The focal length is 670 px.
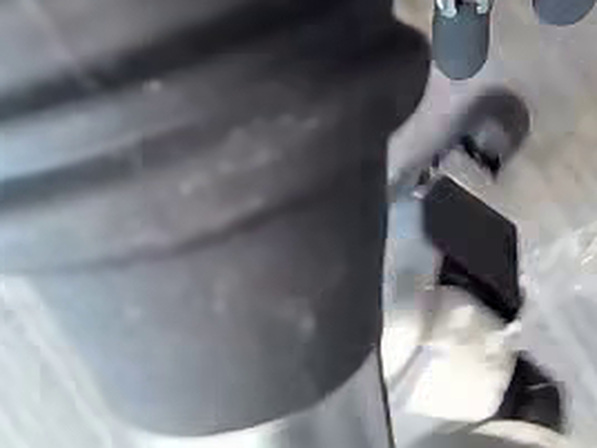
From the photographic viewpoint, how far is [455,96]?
0.602 m

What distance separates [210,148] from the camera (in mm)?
51

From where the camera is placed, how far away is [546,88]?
0.597 metres

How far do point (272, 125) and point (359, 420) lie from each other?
0.115 feet

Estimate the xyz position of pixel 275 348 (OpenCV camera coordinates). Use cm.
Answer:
(-0.2, 1.1, 6.1)

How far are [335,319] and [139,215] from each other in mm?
21

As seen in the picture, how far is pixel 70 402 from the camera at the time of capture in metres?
0.751

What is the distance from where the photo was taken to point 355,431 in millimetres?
71

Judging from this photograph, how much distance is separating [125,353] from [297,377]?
1.6 cm

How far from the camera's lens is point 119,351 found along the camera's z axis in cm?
6.1

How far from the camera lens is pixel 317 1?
0.164ft

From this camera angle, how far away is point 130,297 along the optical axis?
0.057 metres

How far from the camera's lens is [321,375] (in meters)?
0.064

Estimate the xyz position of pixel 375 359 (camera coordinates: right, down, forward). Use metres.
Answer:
(0.008, 0.014, 0.071)

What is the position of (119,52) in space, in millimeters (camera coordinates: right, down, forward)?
(-12, -12, 46)

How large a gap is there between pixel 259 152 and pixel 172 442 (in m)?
0.032

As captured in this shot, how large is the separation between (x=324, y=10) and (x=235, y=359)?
0.031 meters
